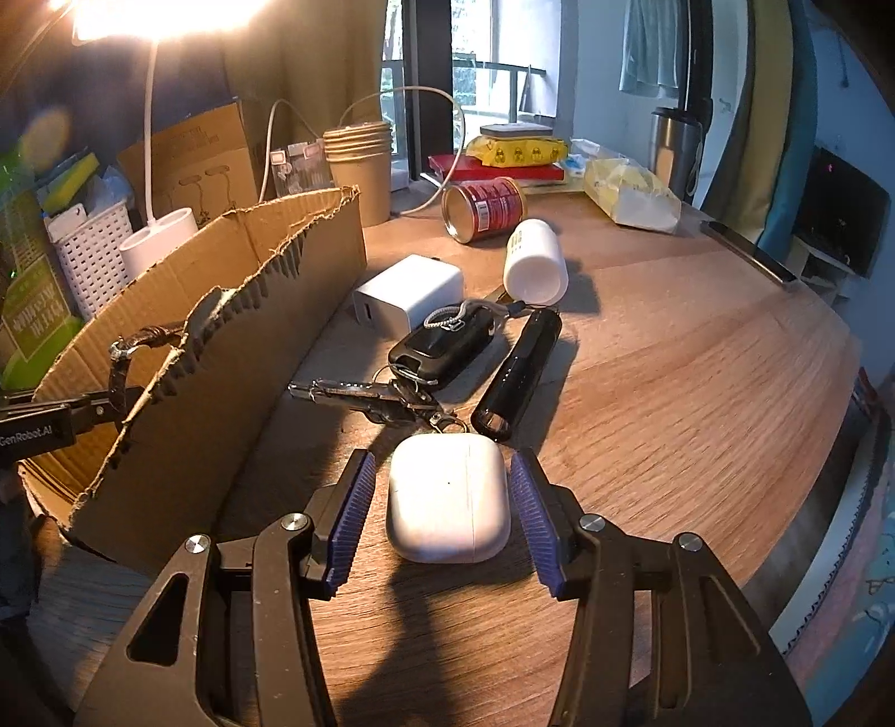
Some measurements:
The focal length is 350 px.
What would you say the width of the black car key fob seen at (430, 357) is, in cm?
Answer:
2.8 centimeters
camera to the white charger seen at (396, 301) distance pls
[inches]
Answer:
7.5 inches
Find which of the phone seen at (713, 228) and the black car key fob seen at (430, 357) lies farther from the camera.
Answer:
the phone
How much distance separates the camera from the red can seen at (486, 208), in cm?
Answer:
27.3 centimeters
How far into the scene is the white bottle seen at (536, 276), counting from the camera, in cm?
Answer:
20.9 centimeters
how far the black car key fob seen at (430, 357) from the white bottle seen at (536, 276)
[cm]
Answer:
9.3 centimeters
